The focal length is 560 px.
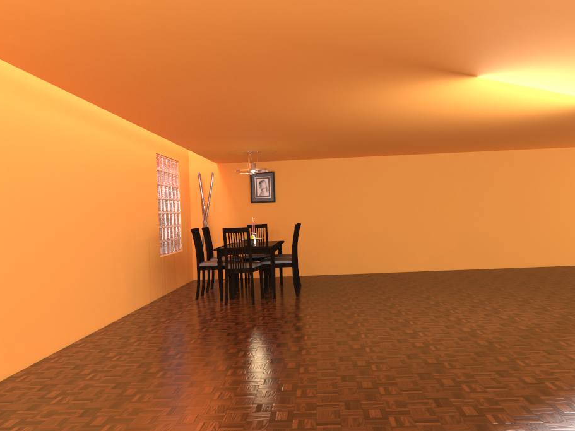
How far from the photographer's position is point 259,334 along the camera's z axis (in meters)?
4.30

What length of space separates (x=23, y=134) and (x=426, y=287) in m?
4.56

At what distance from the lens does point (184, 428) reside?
2.45 metres

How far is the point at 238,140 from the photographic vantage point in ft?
19.3

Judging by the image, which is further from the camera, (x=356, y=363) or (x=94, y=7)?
(x=356, y=363)

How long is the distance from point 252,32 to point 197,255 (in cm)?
415

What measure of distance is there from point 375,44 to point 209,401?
193 cm

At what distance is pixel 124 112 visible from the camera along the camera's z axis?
415 centimetres

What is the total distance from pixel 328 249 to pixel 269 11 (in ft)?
20.4

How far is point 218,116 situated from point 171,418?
100 inches

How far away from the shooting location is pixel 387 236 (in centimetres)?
819

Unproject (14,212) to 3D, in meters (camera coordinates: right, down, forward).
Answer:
(-1.72, -0.02, 3.56)

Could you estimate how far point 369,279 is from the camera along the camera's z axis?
7434mm

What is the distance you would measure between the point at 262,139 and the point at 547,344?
134 inches

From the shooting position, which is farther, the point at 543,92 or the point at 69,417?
the point at 543,92

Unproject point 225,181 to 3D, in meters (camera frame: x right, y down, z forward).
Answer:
(-0.93, -0.51, 8.33)

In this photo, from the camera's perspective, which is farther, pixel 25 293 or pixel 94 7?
pixel 25 293

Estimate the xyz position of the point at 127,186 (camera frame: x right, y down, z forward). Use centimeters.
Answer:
(-161, -29, 565)

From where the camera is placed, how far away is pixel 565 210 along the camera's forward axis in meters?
8.04

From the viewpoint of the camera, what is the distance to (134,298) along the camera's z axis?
18.8ft

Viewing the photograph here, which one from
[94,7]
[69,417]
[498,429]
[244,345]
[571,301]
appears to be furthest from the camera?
[571,301]

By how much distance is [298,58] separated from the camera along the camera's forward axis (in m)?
2.88

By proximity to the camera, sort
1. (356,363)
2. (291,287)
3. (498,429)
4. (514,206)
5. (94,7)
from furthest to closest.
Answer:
(514,206) > (291,287) > (356,363) > (498,429) > (94,7)
